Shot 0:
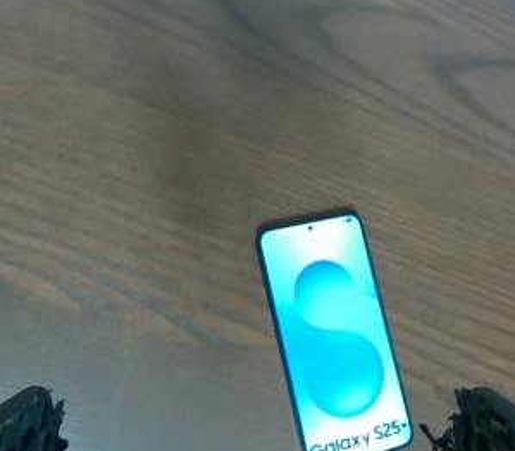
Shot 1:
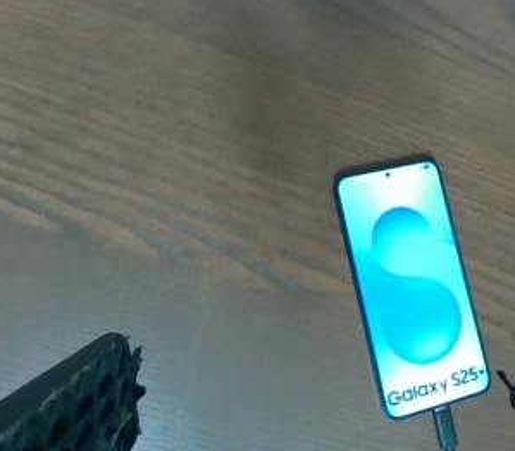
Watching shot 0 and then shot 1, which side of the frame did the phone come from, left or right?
left
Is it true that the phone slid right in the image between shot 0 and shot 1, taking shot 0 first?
yes
